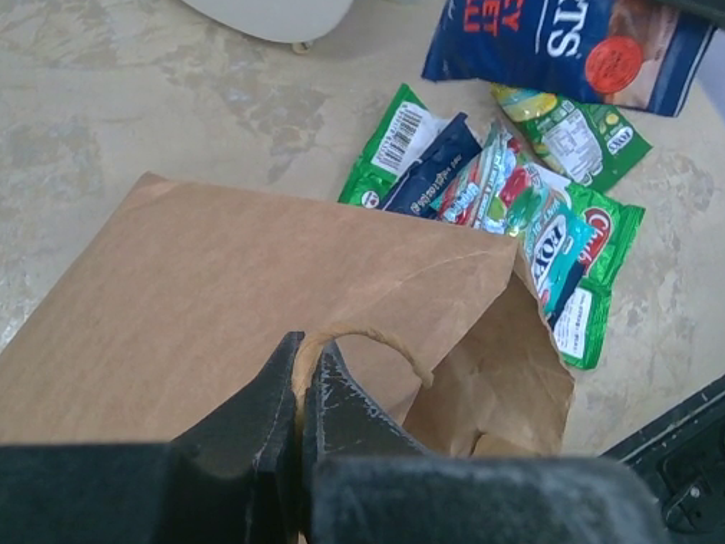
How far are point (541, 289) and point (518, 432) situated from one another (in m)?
0.235

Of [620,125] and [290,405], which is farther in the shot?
[620,125]

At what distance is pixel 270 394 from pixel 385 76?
54.6 cm

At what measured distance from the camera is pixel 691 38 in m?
0.275

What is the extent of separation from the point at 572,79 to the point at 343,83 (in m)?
0.307

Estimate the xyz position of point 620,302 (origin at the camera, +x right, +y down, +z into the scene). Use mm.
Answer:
(271, 31, 597)

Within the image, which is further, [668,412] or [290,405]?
[668,412]

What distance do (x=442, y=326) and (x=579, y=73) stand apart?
0.197 meters

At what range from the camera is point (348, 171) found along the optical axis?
1.805ft

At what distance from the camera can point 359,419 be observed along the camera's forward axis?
8.6 cm

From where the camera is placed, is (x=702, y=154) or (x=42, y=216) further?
(x=702, y=154)

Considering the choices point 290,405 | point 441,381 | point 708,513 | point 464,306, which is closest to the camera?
point 290,405

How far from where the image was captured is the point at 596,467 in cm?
3.4

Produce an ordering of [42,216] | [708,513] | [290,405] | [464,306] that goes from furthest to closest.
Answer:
1. [708,513]
2. [42,216]
3. [464,306]
4. [290,405]

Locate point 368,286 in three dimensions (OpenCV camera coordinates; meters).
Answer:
(0.002, 0.006, 0.234)

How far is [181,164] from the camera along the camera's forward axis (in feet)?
1.662

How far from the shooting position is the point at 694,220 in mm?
656

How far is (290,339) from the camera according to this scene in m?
0.134

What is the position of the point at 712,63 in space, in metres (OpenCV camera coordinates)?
(0.459, -0.273, 0.732)

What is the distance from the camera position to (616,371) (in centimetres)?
57.4

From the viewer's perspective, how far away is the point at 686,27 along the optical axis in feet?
0.904

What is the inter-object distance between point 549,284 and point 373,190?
19.6 centimetres

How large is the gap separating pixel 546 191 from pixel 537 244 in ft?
0.170
